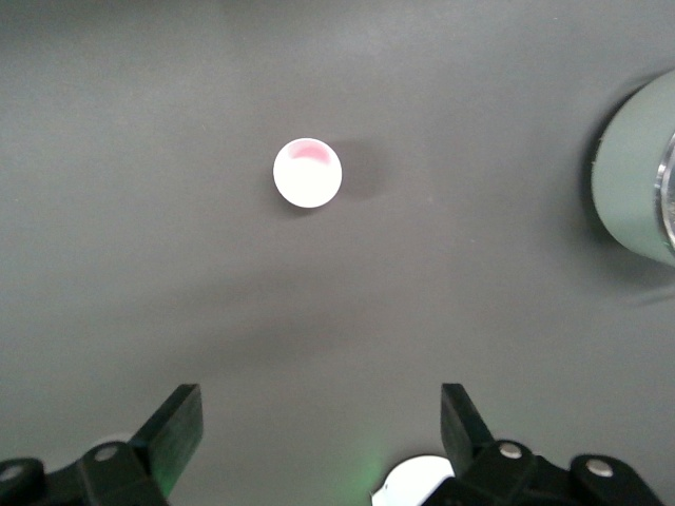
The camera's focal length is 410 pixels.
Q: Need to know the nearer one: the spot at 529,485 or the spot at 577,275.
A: the spot at 529,485
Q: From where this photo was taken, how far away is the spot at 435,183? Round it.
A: 55 cm
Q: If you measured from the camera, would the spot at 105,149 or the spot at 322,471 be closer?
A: the spot at 105,149
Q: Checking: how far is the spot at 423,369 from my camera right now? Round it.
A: 63 cm
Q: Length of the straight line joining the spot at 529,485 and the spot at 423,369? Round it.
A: 56 cm
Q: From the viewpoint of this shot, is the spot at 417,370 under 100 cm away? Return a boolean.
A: true
